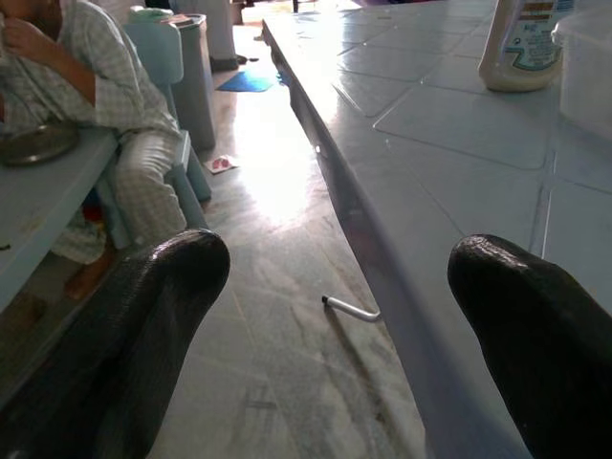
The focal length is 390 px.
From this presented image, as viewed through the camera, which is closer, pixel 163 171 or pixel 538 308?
pixel 538 308

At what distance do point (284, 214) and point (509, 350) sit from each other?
1.284m

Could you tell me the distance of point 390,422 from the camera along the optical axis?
2.692 ft

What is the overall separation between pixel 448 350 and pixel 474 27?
0.536 metres

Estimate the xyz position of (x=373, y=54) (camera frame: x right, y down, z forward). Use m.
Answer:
(0.073, -0.196, 0.435)

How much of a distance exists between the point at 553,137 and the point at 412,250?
152 mm

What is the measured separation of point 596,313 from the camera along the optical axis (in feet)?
0.209

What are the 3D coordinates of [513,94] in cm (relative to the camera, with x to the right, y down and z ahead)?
(16.3, -10.7, 30.6)

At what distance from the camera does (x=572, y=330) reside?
62mm

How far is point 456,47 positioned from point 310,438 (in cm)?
75.4

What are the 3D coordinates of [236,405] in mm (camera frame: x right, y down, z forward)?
(-158, 390, 858)

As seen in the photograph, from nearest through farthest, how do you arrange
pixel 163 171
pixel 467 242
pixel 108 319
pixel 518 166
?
pixel 108 319 < pixel 467 242 < pixel 518 166 < pixel 163 171

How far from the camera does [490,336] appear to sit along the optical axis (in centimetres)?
8.3

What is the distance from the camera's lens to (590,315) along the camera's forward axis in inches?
2.50

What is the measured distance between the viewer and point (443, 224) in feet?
0.571

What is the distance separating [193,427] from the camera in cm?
82.7

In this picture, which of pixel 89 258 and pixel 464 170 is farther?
pixel 89 258

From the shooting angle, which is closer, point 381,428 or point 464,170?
point 464,170

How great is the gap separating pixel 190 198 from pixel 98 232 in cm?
26.8

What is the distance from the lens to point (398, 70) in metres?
0.381

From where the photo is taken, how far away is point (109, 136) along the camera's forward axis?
0.935 metres

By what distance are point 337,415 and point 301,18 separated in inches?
30.63

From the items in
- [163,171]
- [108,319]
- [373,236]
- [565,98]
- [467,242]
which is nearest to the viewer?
[108,319]
